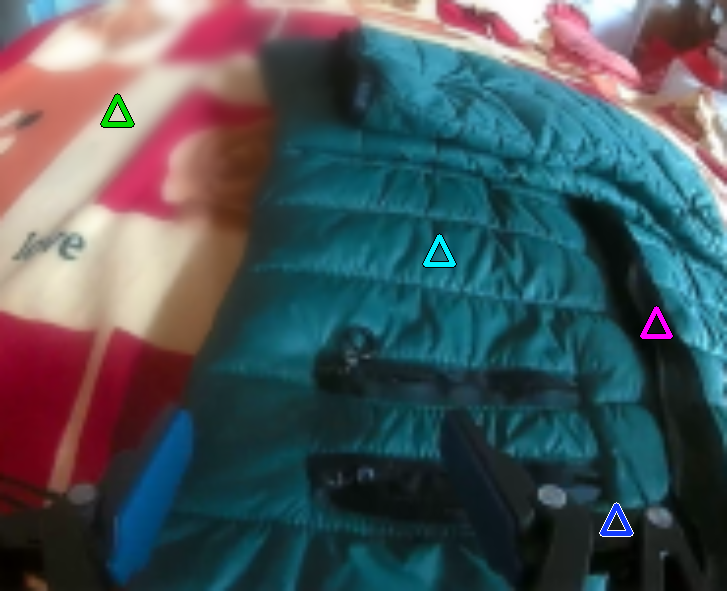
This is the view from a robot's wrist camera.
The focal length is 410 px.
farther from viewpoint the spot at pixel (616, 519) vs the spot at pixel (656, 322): The spot at pixel (656, 322).
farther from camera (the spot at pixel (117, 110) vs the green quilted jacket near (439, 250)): The spot at pixel (117, 110).
